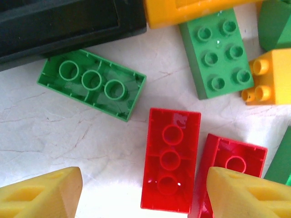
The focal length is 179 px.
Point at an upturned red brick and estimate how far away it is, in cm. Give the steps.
Pixel: (170, 159)
Opposite edges: (144, 158), (195, 162)
Span in pixels = sqrt((195 - 144)^2 + (162 - 158)^2) = 51 px
True span: about 3.2 cm
Depth = focal length * true span / span in pixels = 179 * 3.2 / 51 = 11.2 cm
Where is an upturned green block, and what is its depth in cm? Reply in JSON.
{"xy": [93, 82], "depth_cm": 13.0}
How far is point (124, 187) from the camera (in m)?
0.135
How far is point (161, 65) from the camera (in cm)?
13.4
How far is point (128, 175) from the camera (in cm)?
13.4
